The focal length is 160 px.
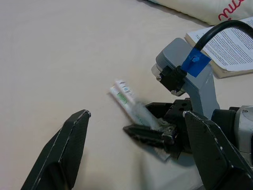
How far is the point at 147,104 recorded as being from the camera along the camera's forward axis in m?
0.249

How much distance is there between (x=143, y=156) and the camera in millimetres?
201

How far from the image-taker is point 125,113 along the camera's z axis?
9.48 inches

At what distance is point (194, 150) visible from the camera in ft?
0.293

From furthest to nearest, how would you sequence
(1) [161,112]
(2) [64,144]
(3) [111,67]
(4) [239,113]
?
1. (3) [111,67]
2. (1) [161,112]
3. (4) [239,113]
4. (2) [64,144]

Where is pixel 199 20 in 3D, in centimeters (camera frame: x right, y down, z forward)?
(20.2, -20.4, 45.4)

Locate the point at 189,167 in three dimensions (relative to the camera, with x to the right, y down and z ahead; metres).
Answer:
(0.075, 0.091, 0.195)

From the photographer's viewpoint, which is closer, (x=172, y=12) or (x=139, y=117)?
(x=139, y=117)

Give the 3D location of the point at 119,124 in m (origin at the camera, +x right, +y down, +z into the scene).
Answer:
(-0.011, 0.044, 0.228)

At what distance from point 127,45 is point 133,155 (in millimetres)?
242

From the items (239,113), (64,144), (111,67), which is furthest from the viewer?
(111,67)

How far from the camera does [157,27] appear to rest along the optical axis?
1.376 ft

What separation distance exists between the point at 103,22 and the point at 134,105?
11.19 inches

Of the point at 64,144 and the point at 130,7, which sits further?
the point at 130,7

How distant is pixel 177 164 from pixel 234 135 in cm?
7.3

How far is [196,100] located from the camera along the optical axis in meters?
0.161

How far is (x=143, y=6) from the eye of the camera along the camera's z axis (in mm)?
501

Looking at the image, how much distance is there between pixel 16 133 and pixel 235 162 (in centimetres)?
24.1

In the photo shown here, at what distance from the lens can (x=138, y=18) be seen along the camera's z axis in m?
0.447

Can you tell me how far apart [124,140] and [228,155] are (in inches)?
6.17

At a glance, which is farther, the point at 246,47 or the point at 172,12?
the point at 172,12

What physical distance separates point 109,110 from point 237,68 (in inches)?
10.20

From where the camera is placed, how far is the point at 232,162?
64 millimetres
